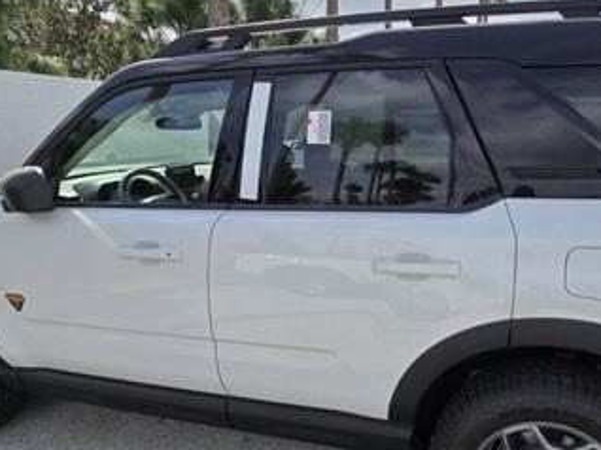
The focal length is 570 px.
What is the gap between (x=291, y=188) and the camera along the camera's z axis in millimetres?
2158

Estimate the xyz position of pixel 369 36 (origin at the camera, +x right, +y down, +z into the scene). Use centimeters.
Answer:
(26, -65, 207)

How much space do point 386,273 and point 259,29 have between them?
3.80 feet

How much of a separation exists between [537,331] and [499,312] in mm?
132

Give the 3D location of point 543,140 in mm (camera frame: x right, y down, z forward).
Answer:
(773, -264, 1756)

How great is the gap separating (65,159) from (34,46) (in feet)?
50.6

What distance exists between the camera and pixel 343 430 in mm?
2092

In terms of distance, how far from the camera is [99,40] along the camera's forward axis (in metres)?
17.7

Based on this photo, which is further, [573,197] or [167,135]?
[167,135]

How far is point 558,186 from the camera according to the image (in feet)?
5.65

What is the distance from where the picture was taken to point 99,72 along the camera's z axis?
58.5 ft

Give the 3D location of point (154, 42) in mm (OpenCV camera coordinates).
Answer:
(-4148, -5298, 18576)

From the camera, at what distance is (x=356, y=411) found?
2.08 metres

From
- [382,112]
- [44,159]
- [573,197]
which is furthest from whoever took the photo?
[44,159]

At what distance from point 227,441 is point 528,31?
2.30 metres

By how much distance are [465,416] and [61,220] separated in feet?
5.89

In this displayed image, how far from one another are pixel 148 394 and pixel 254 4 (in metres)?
20.3

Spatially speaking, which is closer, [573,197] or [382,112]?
[573,197]

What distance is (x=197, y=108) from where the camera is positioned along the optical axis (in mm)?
2469

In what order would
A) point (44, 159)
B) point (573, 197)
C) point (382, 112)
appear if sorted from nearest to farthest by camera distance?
point (573, 197) < point (382, 112) < point (44, 159)

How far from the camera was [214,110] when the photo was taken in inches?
93.8

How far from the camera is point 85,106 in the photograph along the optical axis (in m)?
2.60
